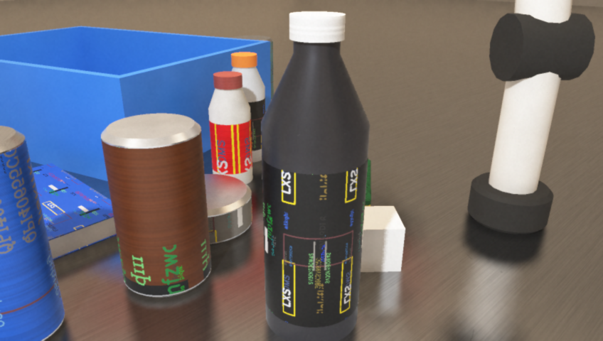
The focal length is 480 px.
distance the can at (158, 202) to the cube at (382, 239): 17 centimetres
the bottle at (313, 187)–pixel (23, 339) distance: 20 centimetres
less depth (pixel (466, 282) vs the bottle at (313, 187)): the bottle at (313, 187)
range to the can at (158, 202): 32 centimetres
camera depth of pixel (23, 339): 29 centimetres
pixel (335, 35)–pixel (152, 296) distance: 23 centimetres
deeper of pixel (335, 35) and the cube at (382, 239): the cube at (382, 239)
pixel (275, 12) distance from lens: 259 centimetres
